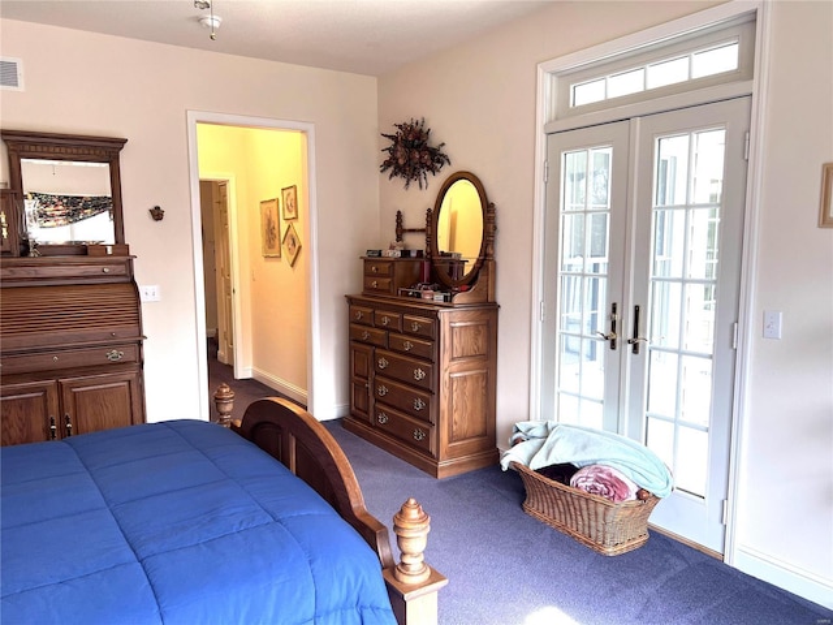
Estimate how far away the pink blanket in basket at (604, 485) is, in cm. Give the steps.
Endpoints: (572, 475), (637, 497)
True size ≈ 31.7 cm
Size in the image = √((637 − 572)² + (497 − 475)²) = 69 px
Focal length ≈ 610 px
Distance = focal length × true size / size in the image = 610 × 31.7 / 69 = 280.2 cm
